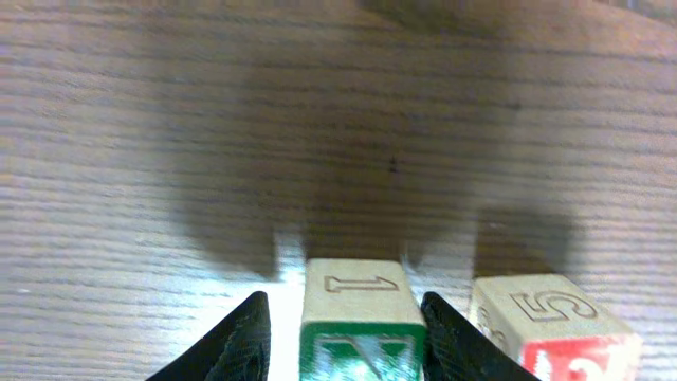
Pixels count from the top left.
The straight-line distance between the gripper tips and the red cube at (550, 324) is 5.5 centimetres.
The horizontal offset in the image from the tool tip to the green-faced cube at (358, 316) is 0.5 centimetres right.
